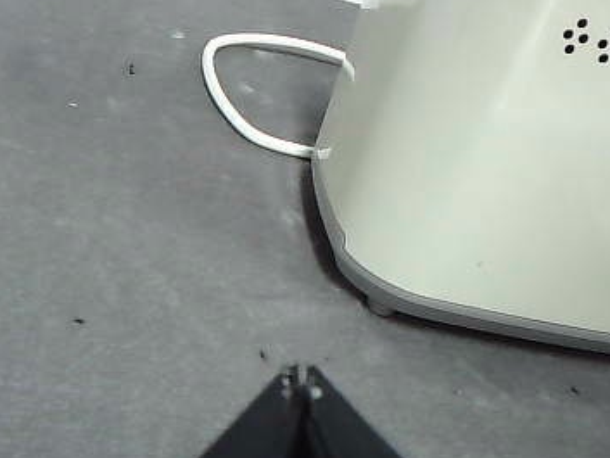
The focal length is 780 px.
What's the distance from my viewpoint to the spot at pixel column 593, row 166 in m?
0.308 m

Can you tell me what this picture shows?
A pale, smooth-sided object with a white loop on its side and small dark holes sits on a grey surface scattered with specks, with a dark gripper tip at the bottom edge.

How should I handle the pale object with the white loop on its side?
Hold it by its solid body and avoid tugging on the white loop.

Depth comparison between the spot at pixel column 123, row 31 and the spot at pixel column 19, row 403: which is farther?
the spot at pixel column 123, row 31

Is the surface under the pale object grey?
Yes, it's grey.

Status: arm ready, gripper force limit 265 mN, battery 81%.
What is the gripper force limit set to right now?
265 mN

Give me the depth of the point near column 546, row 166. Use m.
0.307 m

